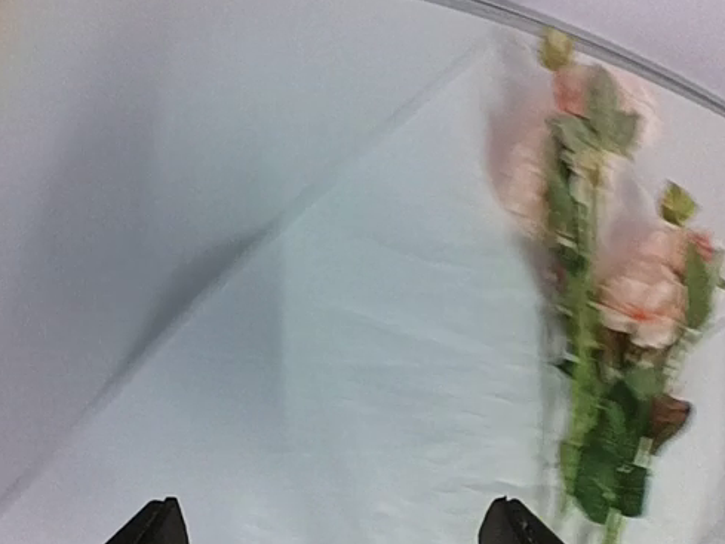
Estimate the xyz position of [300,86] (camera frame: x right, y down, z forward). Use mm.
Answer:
(-35, -105, 272)

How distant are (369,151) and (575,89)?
126mm

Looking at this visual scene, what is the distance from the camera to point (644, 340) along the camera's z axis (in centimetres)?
26.2

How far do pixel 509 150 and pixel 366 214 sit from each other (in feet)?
0.372

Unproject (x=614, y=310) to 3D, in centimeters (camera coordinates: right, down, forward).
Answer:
(14.6, 2.2, 26.7)

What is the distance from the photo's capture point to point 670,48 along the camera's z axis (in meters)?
0.411

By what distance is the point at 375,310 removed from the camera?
0.256 meters

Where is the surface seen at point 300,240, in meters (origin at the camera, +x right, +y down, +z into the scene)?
(-0.031, -0.016, 0.251)

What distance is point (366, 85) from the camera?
0.287 m

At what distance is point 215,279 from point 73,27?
0.174 meters

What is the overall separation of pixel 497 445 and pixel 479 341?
0.194ft

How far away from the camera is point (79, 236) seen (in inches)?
8.46

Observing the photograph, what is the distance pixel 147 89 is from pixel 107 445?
0.598ft

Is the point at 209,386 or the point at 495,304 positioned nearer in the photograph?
the point at 209,386

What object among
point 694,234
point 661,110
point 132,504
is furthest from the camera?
point 661,110

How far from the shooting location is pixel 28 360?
0.638 ft

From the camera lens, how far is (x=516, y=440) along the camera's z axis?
0.875 ft

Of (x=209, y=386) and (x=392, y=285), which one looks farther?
(x=392, y=285)

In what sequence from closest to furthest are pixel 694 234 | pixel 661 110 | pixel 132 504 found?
pixel 132 504 → pixel 694 234 → pixel 661 110

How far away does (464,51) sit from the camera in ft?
1.054

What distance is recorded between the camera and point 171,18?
256mm

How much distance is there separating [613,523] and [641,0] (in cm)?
41.0

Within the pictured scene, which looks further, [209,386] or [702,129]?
[702,129]
